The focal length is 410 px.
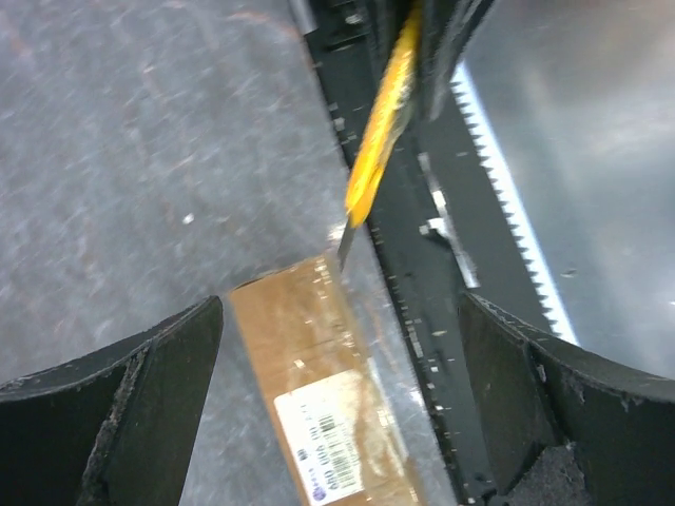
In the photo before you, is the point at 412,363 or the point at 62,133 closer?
the point at 412,363

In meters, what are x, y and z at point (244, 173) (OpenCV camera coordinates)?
(-0.091, -0.075, 0.380)

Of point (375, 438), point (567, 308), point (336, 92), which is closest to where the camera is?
point (375, 438)

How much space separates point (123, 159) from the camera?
1.273 ft

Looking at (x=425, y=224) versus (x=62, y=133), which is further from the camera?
(x=62, y=133)

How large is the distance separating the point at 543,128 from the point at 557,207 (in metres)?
0.07

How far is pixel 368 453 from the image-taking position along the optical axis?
270mm

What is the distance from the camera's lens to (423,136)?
0.37m

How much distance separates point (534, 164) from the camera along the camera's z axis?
1.199ft

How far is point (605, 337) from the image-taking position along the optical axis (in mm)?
342

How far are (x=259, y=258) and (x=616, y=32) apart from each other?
0.39 metres

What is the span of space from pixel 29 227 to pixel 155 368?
1.262 feet

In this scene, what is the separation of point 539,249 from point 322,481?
25.3 centimetres

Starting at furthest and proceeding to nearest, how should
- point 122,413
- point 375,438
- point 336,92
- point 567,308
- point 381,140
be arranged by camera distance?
1. point 336,92
2. point 567,308
3. point 375,438
4. point 381,140
5. point 122,413

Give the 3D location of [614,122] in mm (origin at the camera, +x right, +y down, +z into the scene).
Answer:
(243, -118, 367)

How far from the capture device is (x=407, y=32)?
0.531 feet

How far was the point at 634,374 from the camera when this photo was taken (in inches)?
2.94

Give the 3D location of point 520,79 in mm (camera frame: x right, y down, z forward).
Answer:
(163, -161, 378)

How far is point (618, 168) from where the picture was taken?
36.1cm

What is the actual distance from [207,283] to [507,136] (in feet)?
0.98

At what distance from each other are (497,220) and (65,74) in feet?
1.43

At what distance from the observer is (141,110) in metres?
0.39
